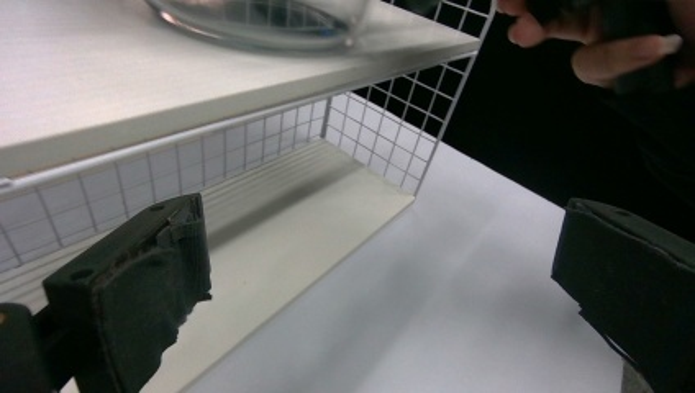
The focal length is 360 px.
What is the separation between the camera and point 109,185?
35.2 cm

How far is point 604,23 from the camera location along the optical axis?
0.178 metres

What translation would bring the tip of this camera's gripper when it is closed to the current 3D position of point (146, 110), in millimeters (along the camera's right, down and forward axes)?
(-76, -36, 3)

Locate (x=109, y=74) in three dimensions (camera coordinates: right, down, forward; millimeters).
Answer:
(-88, -45, 130)

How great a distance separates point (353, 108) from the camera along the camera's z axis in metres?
0.603

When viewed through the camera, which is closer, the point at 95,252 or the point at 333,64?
the point at 95,252

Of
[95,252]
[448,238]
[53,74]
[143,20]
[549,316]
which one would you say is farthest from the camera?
[448,238]

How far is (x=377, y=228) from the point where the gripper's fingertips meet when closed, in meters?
0.264

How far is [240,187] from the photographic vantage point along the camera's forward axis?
14.76 inches

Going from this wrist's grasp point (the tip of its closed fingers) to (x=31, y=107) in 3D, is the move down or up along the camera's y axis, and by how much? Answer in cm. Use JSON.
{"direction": "up", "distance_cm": 3.4}

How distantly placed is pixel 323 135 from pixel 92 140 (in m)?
0.397

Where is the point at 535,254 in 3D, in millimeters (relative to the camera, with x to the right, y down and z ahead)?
(220, 68, 416)

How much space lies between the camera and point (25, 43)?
0.443 ft

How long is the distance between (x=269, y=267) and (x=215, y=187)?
116mm

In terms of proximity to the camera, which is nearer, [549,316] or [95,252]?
[95,252]

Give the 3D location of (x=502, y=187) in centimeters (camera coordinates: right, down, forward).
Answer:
(22.4, -1.4, 51.5)

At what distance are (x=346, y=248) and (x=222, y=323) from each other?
131mm

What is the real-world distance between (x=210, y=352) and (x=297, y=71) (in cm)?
19.5

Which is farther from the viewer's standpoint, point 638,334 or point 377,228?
point 377,228

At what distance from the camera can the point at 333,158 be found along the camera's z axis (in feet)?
1.494

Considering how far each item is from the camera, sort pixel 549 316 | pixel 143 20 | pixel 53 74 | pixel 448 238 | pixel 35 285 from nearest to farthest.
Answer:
pixel 53 74 → pixel 143 20 → pixel 35 285 → pixel 549 316 → pixel 448 238

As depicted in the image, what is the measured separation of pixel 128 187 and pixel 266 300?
195 millimetres

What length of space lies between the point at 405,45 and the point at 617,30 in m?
0.121

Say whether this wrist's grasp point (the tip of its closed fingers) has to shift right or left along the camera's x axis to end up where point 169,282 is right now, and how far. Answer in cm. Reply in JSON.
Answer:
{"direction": "left", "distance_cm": 4.6}

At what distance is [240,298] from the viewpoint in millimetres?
277

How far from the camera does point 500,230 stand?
0.438 m

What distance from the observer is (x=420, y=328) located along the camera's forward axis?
30.8cm
